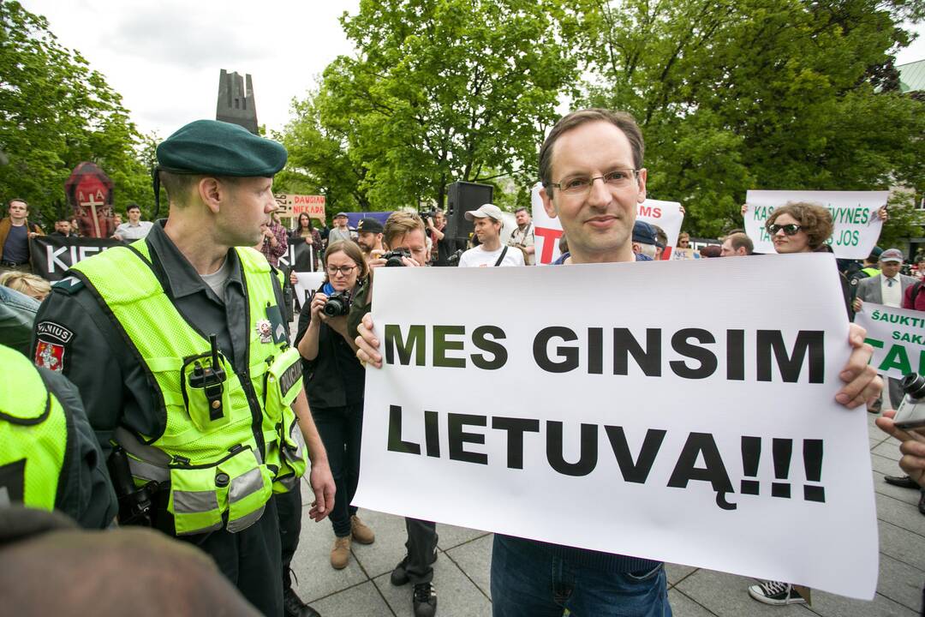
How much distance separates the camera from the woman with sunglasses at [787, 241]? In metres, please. About 2.45m
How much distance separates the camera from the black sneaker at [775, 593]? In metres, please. About 2.20m
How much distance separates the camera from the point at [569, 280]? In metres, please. About 1.36m
